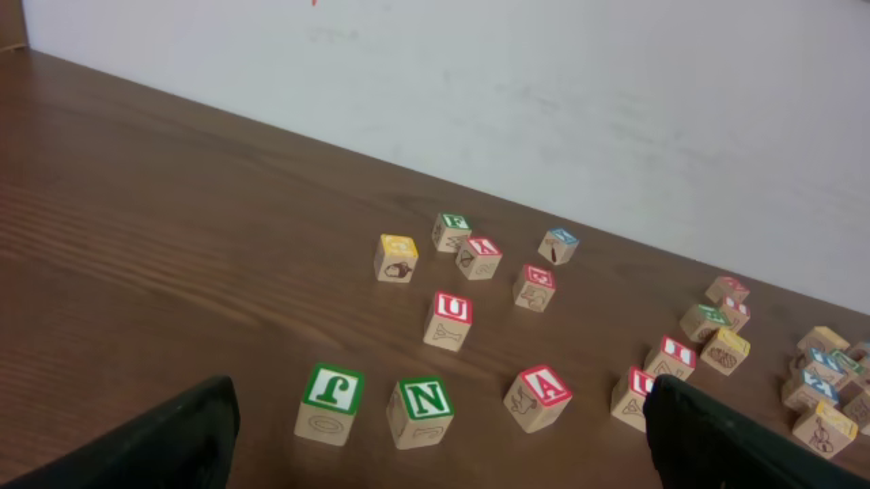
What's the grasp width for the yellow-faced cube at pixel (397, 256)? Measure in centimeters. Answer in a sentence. From the image, the width of the yellow-faced cube at pixel (397, 256) is estimated at 3.6 cm.
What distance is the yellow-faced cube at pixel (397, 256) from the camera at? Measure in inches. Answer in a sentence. Along the camera's viewing axis, the yellow-faced cube at pixel (397, 256) is 15.2 in out.
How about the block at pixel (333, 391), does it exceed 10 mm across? Yes
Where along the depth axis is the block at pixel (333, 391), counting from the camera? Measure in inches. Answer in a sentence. From where the picture was taken, the block at pixel (333, 391) is about 9.8 in away.
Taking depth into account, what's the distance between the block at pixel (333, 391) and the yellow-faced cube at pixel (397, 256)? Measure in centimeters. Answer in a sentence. The actual distance between the block at pixel (333, 391) and the yellow-faced cube at pixel (397, 256) is close to 15.7 cm.
